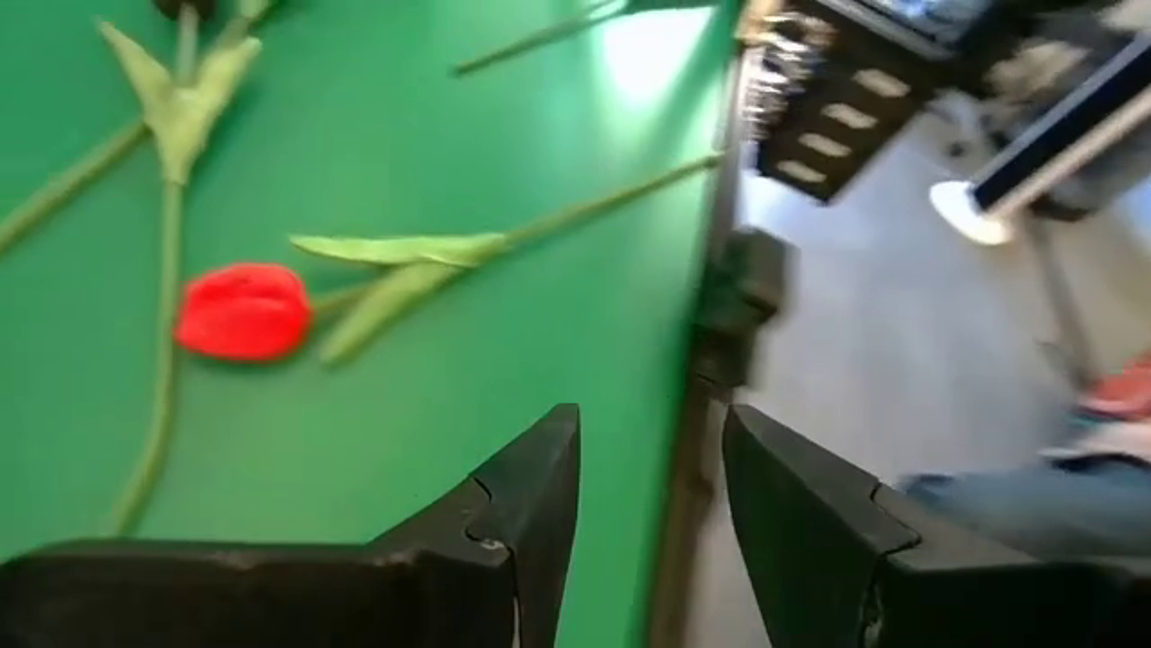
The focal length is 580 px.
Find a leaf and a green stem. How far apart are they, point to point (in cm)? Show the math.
Leaf: pixel (457, 251), depth ≈ 27.6 cm
Green stem: pixel (137, 494), depth ≈ 19.1 cm
Gap in the image plane ≈ 12.7 cm
Depth gap = 27.6 − 19.1 = 8.5 cm
Straight-line distance = √(gap in the image plane² + depth gap²) = √(12.7² + 8.5²) = 15.3 cm
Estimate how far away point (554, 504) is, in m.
0.08
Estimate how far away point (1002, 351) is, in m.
1.83
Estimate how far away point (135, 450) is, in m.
0.20
